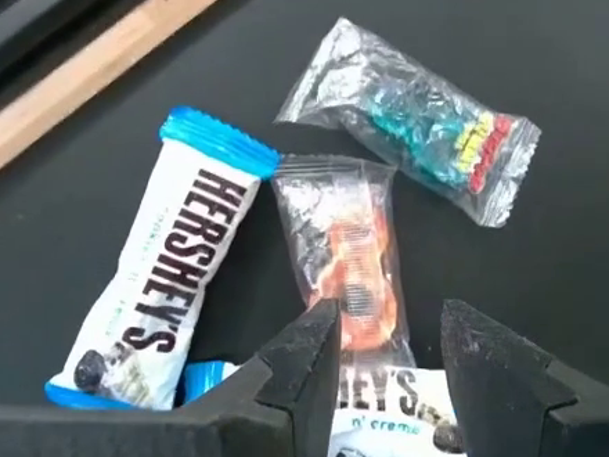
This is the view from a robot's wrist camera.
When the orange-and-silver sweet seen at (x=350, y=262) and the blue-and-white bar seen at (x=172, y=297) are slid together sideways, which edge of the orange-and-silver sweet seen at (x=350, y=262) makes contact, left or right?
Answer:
Left
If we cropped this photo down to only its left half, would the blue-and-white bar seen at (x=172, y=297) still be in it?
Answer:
Yes
